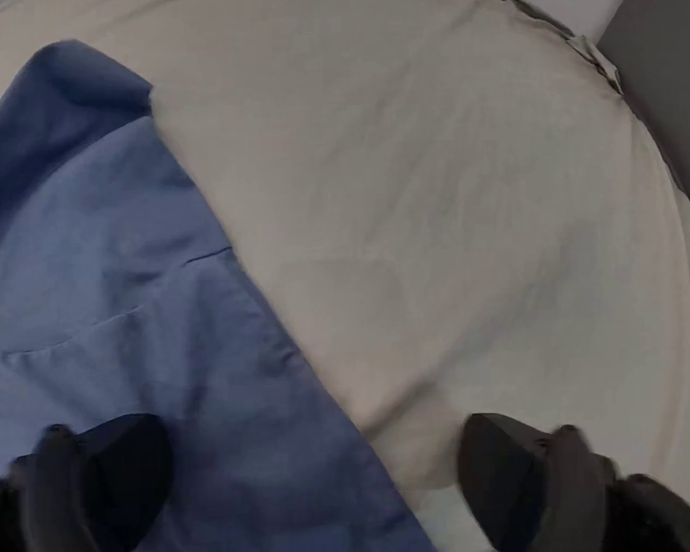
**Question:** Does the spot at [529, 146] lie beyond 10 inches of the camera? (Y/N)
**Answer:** N

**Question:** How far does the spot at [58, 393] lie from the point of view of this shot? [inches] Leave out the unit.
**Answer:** 2.8

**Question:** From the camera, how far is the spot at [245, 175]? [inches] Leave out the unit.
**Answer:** 4.8

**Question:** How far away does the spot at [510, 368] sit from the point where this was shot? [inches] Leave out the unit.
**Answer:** 4.4

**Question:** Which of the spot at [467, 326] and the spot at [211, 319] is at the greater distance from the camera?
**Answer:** spot at [467, 326]

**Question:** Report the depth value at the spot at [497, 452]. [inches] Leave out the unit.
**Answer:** 3.0

